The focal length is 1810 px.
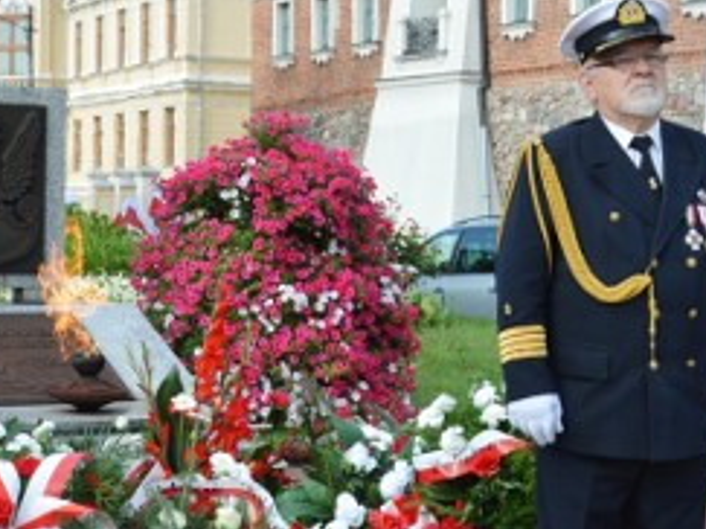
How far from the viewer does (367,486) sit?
5.77m

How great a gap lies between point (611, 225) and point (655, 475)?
0.69 meters

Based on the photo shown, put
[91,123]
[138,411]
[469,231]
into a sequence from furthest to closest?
[91,123] > [469,231] > [138,411]

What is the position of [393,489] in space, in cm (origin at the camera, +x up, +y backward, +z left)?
(-69, -561, -13)

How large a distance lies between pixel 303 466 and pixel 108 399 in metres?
2.05

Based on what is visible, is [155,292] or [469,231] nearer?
[155,292]

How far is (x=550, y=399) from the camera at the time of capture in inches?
185

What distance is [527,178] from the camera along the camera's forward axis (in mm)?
4927

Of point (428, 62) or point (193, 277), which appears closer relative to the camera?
point (193, 277)

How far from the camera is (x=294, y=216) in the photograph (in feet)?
28.9

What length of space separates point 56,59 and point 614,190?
226 feet

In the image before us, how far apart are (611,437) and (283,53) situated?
4818 cm

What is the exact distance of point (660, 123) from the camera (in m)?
5.07

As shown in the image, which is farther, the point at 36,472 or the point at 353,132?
the point at 353,132

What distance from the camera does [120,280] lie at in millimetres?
13532

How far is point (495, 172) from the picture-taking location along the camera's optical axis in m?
43.3

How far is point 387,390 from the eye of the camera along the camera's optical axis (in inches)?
351

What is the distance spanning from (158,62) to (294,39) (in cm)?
1087

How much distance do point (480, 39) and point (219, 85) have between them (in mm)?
17889

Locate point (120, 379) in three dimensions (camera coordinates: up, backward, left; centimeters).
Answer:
(-53, -838, 107)

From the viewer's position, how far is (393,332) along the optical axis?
9068 millimetres

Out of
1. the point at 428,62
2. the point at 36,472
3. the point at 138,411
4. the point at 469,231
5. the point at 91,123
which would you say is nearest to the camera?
the point at 36,472

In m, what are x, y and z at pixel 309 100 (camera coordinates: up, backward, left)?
(4.65, -51.21, 1.23)
